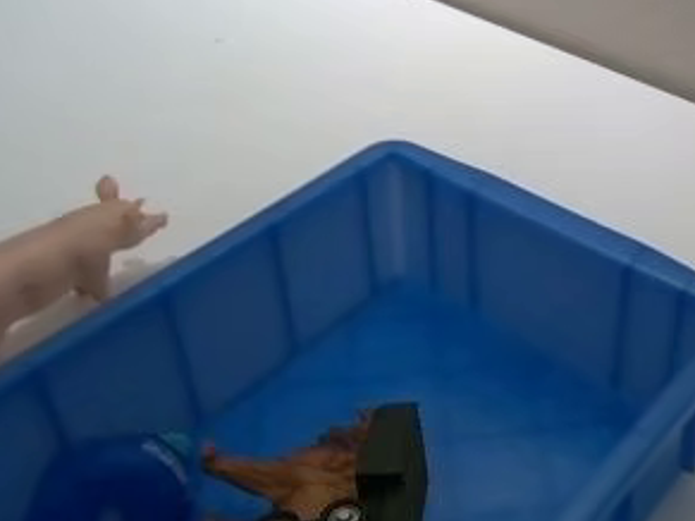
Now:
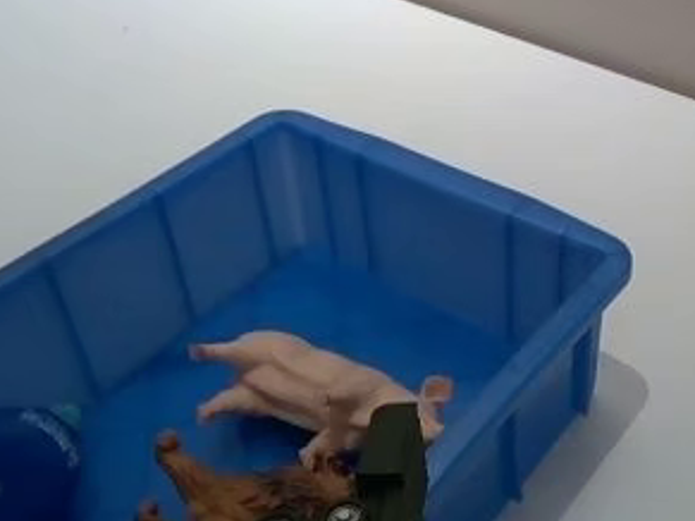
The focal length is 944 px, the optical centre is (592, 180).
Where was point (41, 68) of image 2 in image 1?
[146, 81]
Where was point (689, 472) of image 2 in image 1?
out of view
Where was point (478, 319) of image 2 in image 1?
[582, 364]
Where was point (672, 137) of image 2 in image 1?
out of view
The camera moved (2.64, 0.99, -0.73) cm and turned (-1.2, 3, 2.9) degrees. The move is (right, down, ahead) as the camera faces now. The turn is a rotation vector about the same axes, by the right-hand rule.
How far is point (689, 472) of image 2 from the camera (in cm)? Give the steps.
Match in image 1: out of view, so can't triangulate
Depth ≈ 35.3 cm
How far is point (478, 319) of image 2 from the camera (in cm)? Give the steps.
Match in image 1: (582, 364)
Lens distortion: small
Corrected for the turn = (582, 364) rotated by (1.2, -3, -2.9) degrees = (541, 345)
Shift in x = 541 - 478 = 63 px
Pixels from centre = 541 - 592 = -51 px
Depth = (focal length * move right - pixels from centre * move ahead) / shift = (944 * 2.64 - (-51) * (-0.73)) / 63 = (2492.16 - 37.23) / 63 = 2454.93 / 63 = 39.0 cm
